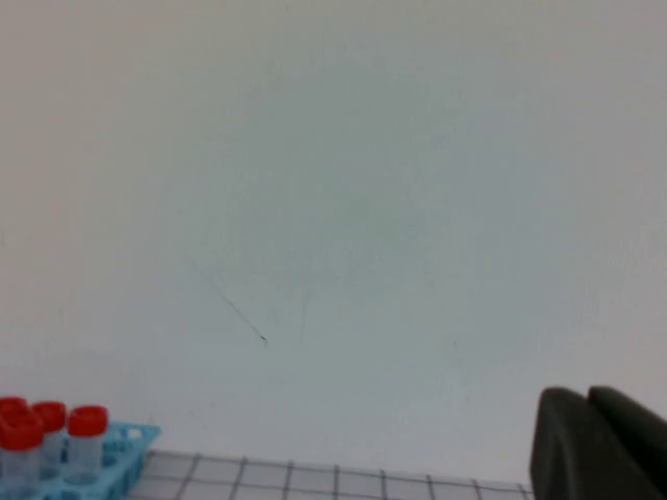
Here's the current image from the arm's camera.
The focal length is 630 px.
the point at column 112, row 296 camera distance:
60.9 centimeters
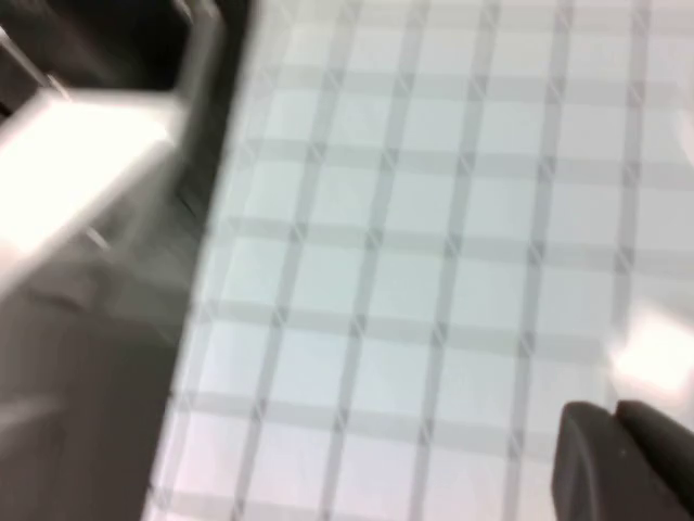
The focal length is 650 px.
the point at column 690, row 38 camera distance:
34.3 centimeters
